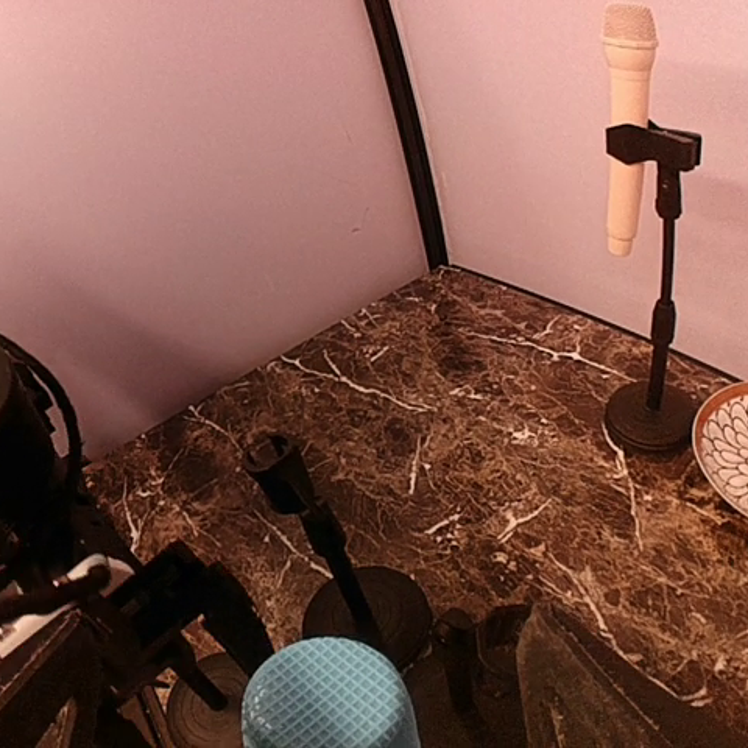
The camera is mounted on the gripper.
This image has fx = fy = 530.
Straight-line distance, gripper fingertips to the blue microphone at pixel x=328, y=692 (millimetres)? 18 millimetres.
